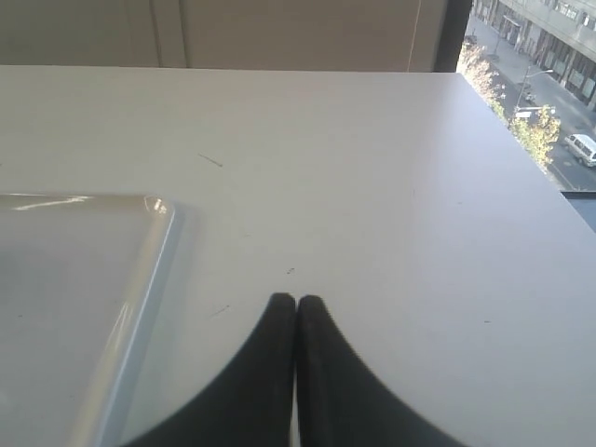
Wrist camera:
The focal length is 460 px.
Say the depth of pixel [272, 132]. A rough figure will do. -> 54 cm
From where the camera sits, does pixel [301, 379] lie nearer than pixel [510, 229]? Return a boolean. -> true
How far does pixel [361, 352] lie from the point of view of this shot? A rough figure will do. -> 29 cm
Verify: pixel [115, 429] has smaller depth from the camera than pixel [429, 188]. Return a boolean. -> true
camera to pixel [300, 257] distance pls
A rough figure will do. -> 36 cm
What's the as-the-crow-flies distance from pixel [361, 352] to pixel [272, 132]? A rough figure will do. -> 31 cm
